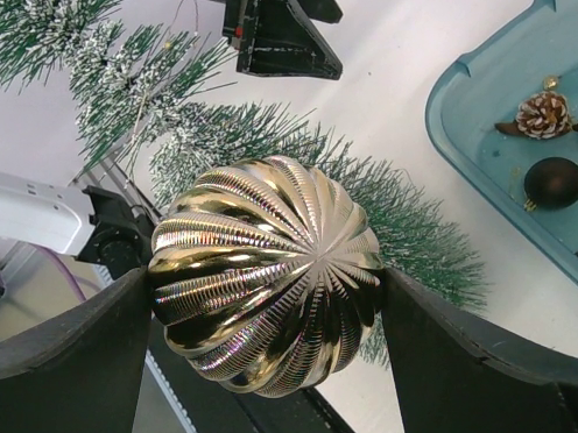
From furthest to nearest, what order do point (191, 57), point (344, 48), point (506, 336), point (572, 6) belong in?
1. point (344, 48)
2. point (572, 6)
3. point (191, 57)
4. point (506, 336)

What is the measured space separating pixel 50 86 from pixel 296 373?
733 mm

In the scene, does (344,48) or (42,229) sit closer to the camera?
(42,229)

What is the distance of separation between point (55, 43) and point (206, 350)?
0.460ft

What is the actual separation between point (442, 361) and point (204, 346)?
0.205ft

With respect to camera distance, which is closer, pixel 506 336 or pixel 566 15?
pixel 506 336

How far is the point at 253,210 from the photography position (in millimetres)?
130

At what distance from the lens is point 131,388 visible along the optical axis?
12.1 centimetres

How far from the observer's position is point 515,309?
41.1 cm

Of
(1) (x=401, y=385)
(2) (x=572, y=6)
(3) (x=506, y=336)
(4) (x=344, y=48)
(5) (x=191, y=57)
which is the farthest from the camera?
(4) (x=344, y=48)

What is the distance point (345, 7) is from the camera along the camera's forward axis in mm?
687

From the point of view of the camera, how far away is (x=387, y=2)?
2.131 ft

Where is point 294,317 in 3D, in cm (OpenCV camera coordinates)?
(0.1, 2.8, 12.4)

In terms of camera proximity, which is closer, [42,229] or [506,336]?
[506,336]

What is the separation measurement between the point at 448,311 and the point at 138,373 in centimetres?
8.6

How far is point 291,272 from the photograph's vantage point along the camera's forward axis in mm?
125

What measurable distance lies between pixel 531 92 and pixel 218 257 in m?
0.479

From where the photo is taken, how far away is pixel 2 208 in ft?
1.386

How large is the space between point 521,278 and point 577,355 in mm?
76

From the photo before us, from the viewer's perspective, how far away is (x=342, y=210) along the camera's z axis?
0.462 feet

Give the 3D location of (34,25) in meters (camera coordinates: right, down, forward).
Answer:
(-0.101, -0.076, 0.177)

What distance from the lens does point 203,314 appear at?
0.125m

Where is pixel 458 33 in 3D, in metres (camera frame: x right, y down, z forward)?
(0.209, -0.226, 0.573)
